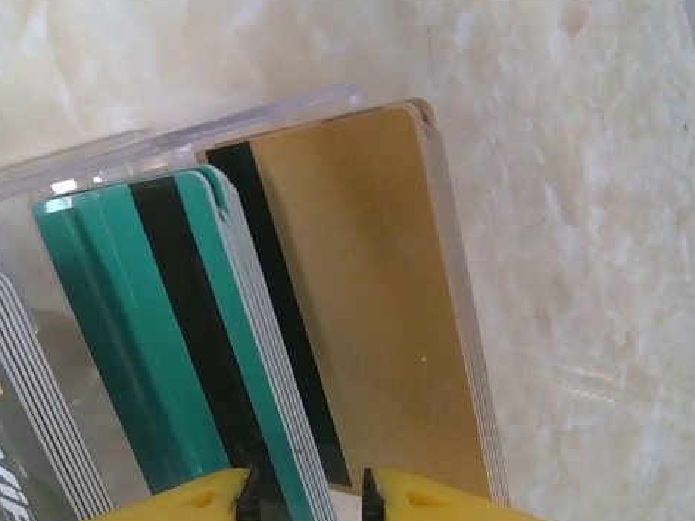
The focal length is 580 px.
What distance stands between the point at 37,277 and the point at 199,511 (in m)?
0.086

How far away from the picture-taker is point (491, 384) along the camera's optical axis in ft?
0.775

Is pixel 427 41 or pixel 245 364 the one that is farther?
pixel 427 41

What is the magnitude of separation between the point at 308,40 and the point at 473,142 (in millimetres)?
76

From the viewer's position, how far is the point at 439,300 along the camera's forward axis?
102 millimetres

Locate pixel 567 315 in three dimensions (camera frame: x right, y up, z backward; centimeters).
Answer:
(9.8, -2.5, -26.4)

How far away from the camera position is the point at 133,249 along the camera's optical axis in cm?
10.2

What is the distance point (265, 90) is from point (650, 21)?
0.204 meters

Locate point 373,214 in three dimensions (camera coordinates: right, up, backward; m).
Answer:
(0.004, 0.008, -0.101)

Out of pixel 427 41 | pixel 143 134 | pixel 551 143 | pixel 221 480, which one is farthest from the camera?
pixel 551 143

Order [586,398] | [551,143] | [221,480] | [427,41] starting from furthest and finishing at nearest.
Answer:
[586,398] > [551,143] > [427,41] > [221,480]

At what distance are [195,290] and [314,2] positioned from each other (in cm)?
11.2

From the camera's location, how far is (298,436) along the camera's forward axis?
0.342ft

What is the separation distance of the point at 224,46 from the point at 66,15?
0.133 feet

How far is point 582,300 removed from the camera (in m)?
0.270

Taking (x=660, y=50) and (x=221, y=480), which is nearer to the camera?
(x=221, y=480)

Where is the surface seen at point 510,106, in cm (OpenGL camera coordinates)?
(6.2, 5.9, -22.7)

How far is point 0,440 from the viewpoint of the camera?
0.098m

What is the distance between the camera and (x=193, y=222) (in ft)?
0.303

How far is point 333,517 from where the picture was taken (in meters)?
0.112

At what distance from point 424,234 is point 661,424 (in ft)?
0.972

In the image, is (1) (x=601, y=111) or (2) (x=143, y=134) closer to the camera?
(2) (x=143, y=134)

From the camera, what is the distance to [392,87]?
0.193m
